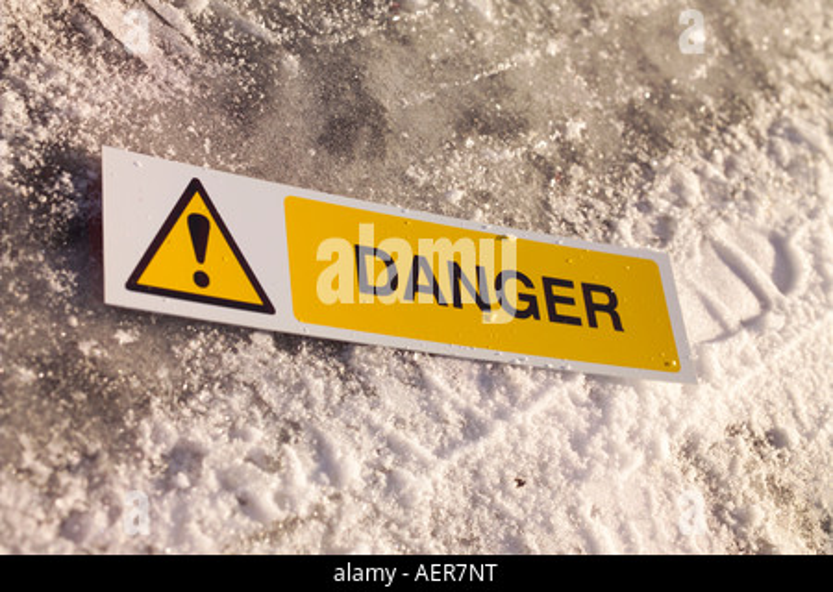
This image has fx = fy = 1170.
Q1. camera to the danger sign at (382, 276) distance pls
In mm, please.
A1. About 578 millimeters.

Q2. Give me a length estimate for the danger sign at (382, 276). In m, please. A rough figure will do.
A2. Around 0.29 meters long.

